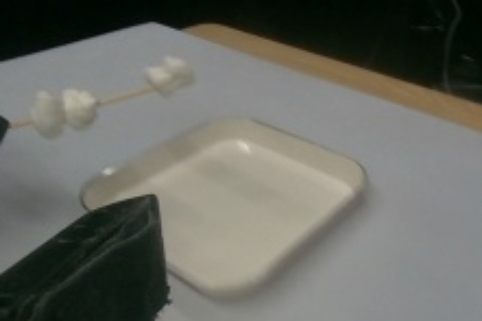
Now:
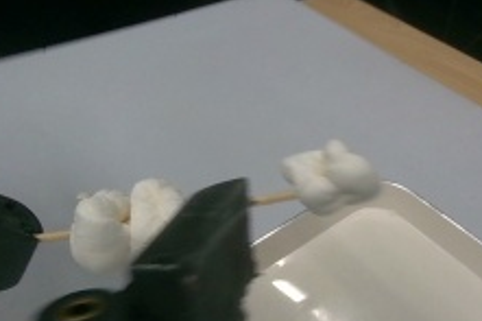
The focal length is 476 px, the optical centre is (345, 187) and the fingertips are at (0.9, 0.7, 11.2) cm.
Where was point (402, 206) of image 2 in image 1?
[251, 134]
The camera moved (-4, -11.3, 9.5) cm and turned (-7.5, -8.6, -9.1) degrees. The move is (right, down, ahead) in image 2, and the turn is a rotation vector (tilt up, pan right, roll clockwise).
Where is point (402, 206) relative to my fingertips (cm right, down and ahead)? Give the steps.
Match in image 1: (251, 134)
Lens distortion: small
Corrected for the turn = (251, 134) rotated by (7.5, 8.6, 9.1) degrees = (337, 62)
Shift in y = 62 - 206 = -144 px
Pixels from centre = 62 - 187 = -125 px
Depth = (focal length * move down - pixels from centre * move ahead) / shift = (476 * (-11.3) - (-125) * 9.5) / (-144) = (-5378.8 - (-1187.5)) / (-144) = -4191.3 / (-144) = 29.1 cm
Right of the camera = (x - centre x) * depth / focal length = (402 - 345) * 29.1 / 476 = 3.5 cm
Down from the camera = (y - centre y) * depth / focal length = (206 - 187) * 29.1 / 476 = 1.2 cm
From the fingertips = (right, down, depth) - fingertips = (3.5, 1.2, 29.1) - (0.9, 0.7, 11.2) = (2.6, 0.5, 17.9) cm
Between the fingers? no
